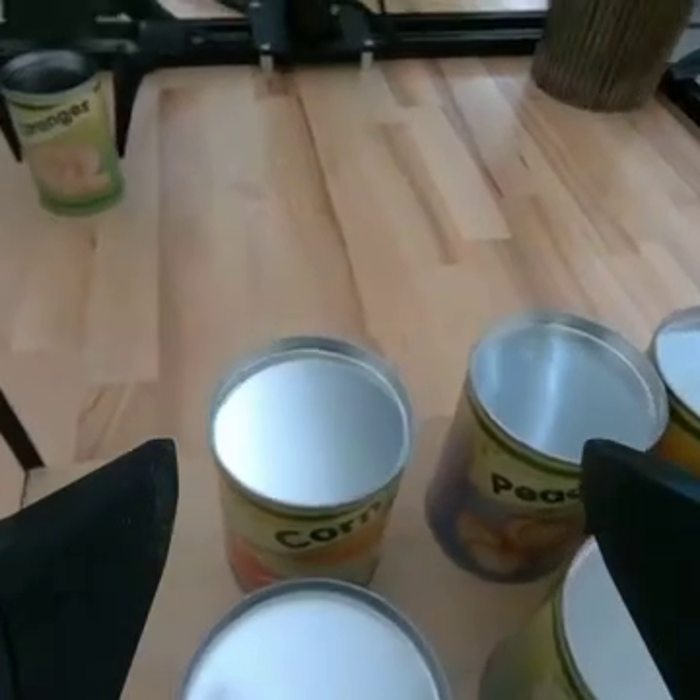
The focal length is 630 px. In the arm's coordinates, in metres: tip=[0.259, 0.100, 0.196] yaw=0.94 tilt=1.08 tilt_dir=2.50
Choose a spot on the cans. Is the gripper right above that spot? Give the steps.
Cans: at (310, 436)
Where the gripper would land: (361, 618)
Offset right in the image ≈ -0.016 m
Offset up in the image ≈ 0.055 m
Image right, in the arm's axes = (cos(yaw), sin(yaw)) = (cos(0.94), sin(0.94)) = (0.590, 0.808)
Image up, in the arm's axes = (-sin(yaw), cos(yaw)) = (-0.808, 0.590)
Move = offset right × image right + offset up × image up = -0.016 × (0.590, 0.808) + 0.055 × (-0.808, 0.590) = (-0.054, 0.020) m
Goal = tip + move = (0.259, 0.100) + (-0.054, 0.020) = (0.205, 0.120) m
Distance to move = √((-0.054)² + 0.020²) = 0.058 m
Lined up (within 0.02 m)? 0.058 ≥ 0.02, so no
